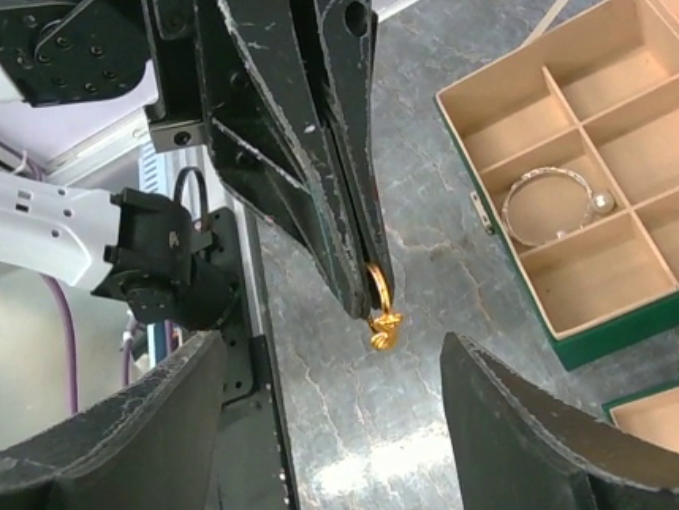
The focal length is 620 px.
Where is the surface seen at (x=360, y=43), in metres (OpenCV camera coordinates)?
(0.006, -0.058, 0.171)

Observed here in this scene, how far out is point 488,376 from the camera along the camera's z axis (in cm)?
11.1

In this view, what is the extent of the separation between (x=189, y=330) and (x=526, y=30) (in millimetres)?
405

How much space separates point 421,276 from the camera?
504 mm

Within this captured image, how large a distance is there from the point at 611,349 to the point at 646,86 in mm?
213

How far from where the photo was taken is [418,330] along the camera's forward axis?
0.486m

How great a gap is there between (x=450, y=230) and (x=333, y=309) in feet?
0.389

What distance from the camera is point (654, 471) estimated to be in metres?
0.068

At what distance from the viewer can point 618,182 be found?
456 mm

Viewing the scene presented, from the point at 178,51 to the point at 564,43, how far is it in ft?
1.229

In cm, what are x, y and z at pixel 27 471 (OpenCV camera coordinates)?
(-3.6, 2.5, 7.0)

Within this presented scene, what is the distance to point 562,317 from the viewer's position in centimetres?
43.4

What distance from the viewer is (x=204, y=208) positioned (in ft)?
2.074

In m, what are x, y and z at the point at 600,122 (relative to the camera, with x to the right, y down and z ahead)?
(0.193, -0.098, 0.456)

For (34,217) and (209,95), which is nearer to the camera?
(209,95)

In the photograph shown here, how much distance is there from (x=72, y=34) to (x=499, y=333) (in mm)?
339

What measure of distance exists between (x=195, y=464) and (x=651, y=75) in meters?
0.486

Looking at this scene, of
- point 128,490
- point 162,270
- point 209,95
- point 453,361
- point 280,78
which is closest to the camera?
point 128,490

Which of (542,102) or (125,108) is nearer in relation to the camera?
(542,102)

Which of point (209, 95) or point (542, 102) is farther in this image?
point (542, 102)

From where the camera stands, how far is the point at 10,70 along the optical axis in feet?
0.898

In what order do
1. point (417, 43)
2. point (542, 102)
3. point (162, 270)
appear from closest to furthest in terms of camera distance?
point (162, 270)
point (542, 102)
point (417, 43)

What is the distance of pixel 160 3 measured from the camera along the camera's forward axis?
0.572ft
